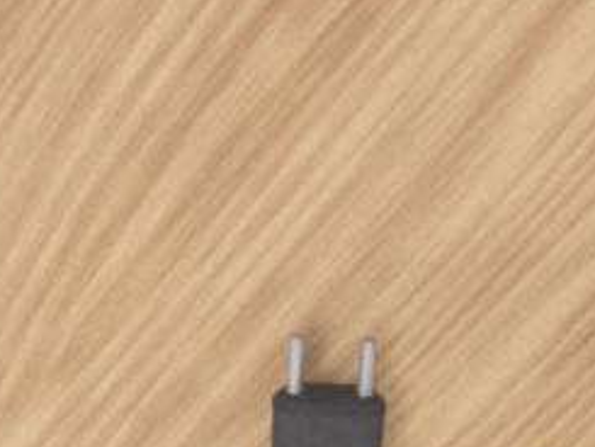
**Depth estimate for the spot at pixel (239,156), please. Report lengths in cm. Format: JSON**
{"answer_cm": 17.0}

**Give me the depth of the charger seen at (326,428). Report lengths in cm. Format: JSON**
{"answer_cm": 16.8}

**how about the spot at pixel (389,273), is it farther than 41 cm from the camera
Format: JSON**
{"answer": false}

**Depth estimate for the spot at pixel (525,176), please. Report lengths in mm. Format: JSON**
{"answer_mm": 168}

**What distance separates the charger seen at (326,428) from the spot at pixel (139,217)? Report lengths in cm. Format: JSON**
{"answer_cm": 7.5}

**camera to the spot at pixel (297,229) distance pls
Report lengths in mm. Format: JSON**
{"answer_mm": 174}

